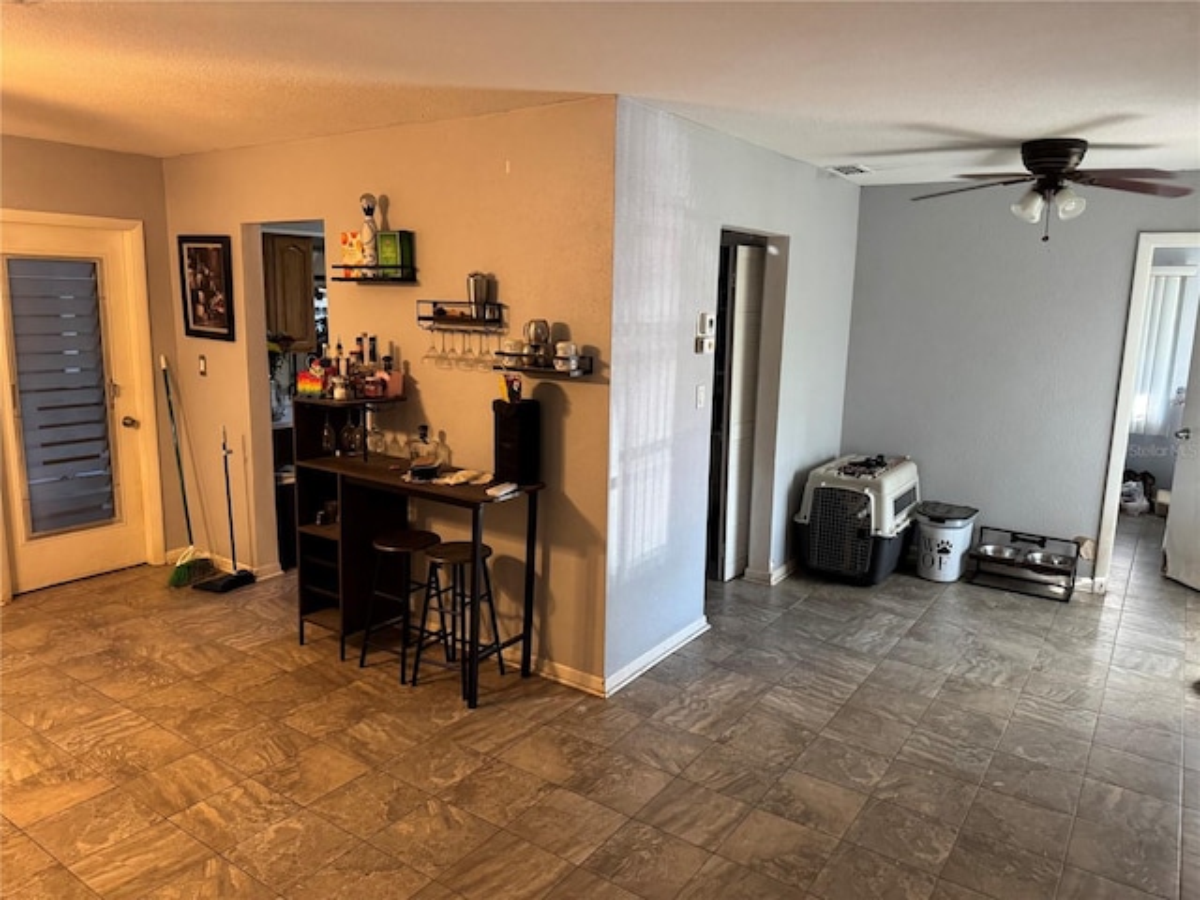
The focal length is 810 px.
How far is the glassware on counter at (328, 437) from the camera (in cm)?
395.5
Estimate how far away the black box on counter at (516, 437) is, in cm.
338.7
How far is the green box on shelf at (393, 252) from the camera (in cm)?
373.2
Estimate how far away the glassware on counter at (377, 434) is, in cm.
407.0
